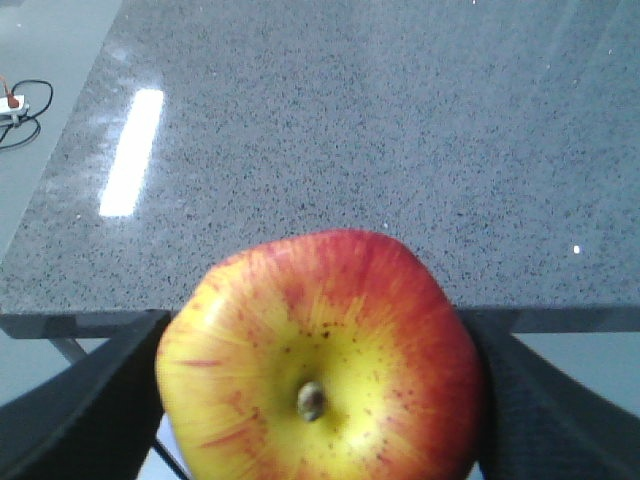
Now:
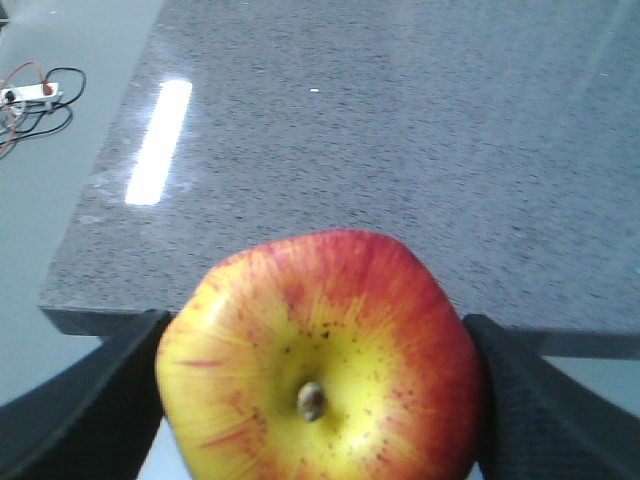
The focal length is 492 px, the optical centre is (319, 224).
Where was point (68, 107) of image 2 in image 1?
[35, 120]
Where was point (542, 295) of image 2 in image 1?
[486, 279]
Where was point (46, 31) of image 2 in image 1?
[13, 45]
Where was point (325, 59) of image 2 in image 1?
[279, 60]
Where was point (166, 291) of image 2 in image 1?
[115, 291]
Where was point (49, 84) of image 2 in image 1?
[15, 97]
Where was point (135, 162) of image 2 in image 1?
[87, 167]
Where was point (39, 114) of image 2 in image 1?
[6, 127]
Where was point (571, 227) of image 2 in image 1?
[515, 214]
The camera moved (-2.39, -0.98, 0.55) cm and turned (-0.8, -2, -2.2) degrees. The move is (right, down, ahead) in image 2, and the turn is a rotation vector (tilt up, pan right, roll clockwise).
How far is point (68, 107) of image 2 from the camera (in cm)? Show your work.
In image 1: (35, 120)
Lens distortion: small
With the camera's turn undone = (35, 120) rotated by (0.8, 2, 2.2) degrees = (61, 105)
Disparity in x = 61 - 68 = -7 px, too small to triangulate
Depth by eye ≈ 179.2 cm
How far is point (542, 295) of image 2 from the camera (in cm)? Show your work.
In image 1: (486, 279)
Lens distortion: small
With the camera's turn undone = (486, 279) rotated by (0.8, 2, 2.2) degrees = (503, 279)
Disparity in x = 503 - 542 = -39 px
Pixels from centre = 503 - 319 = 184 px
Depth = (focal length × move right - pixels from centre × move ahead) / disparity = (492 × (-2.39) - 184 × 0.55) / (-39) = (-1175.88 - 101.2) / (-39) = -1277.08 / (-39) = 32.7 cm
